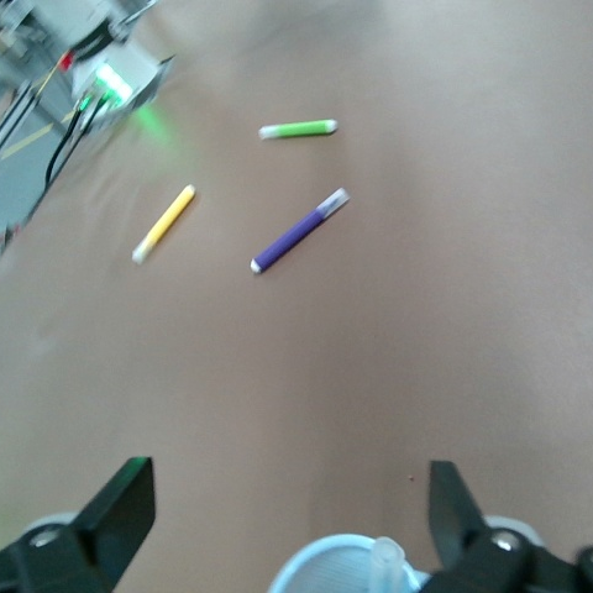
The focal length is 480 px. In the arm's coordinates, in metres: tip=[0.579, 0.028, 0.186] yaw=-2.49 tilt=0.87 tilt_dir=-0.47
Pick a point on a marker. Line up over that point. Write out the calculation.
Marker: pixel (340, 197)
Going straight down, the gripper lands at: (448, 551)
Error right in the picture ≈ -0.061 m
Error up in the picture ≈ 0.359 m
Picture right, in the arm's axes = (cos(yaw), sin(yaw)) = (cos(-2.49), sin(-2.49)) = (-0.795, -0.606)
Picture up, in the arm's axes = (-sin(yaw), cos(yaw)) = (0.606, -0.795)
Move = error right × picture right + error up × picture up = -0.061 × (-0.795, -0.606) + 0.359 × (0.606, -0.795) = (0.266, -0.248) m
New position = tip + move = (0.579, 0.028) + (0.266, -0.248) = (0.845, -0.220) m
Length of the move = √(0.266² + (-0.248)²) = 0.364 m
Already lined up (within 0.02 m)? 0.364 ≥ 0.02, so no
